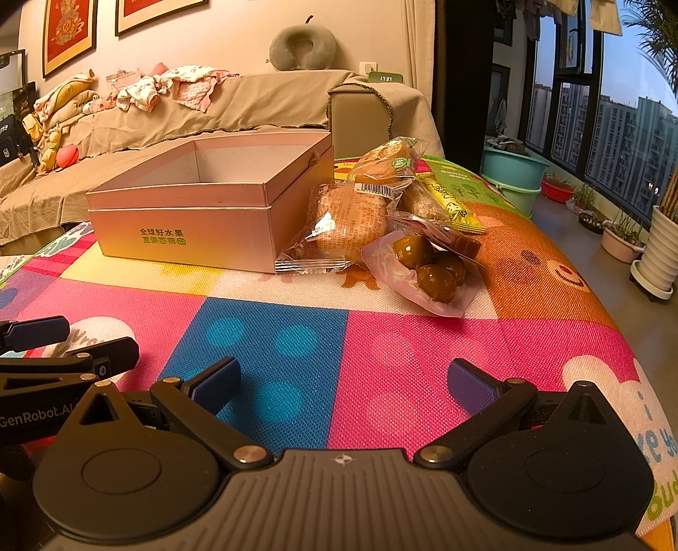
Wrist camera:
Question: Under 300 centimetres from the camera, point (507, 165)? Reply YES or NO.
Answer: YES

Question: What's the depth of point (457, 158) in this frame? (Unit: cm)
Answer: Its depth is about 115.0 centimetres.

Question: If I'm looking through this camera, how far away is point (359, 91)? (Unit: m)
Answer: Close to 0.688 metres.

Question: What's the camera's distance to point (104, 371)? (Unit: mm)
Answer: Somewhere near 120 millimetres.

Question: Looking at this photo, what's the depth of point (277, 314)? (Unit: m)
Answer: It's roughly 0.191 metres from the lens.

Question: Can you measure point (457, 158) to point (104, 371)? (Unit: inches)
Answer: 51.5 inches or so.

